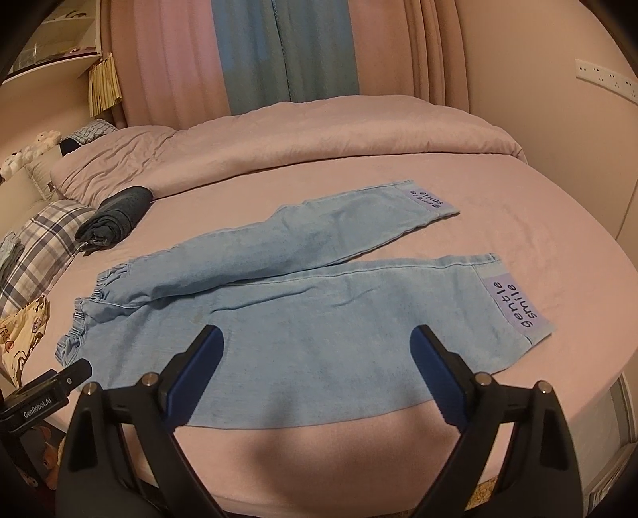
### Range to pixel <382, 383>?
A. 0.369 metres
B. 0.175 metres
B

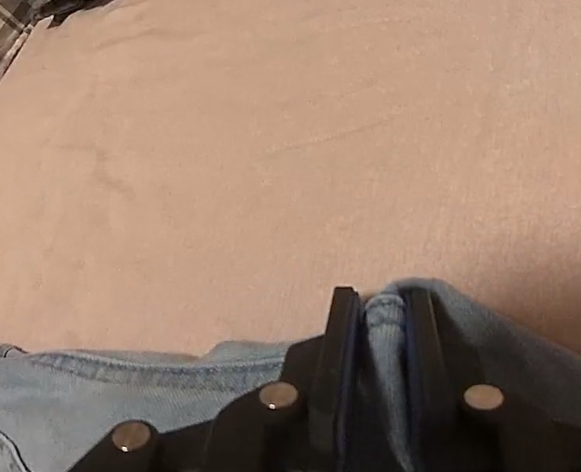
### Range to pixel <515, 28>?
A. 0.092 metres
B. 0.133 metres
B

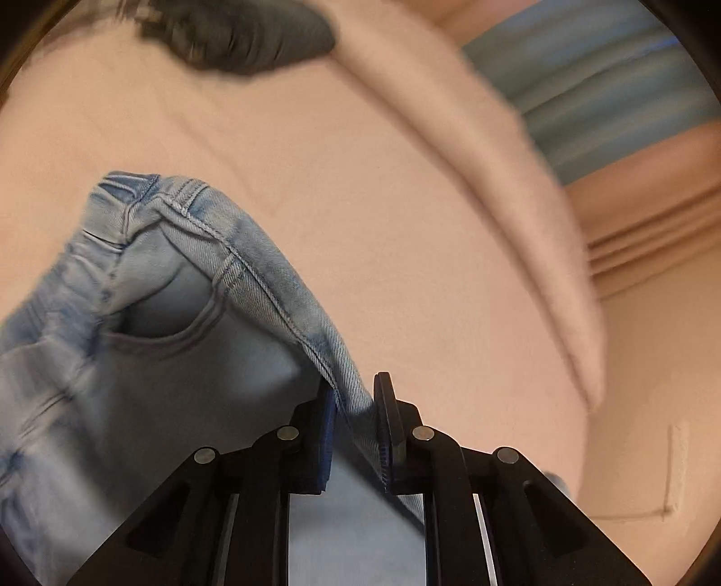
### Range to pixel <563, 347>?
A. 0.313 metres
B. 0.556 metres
B

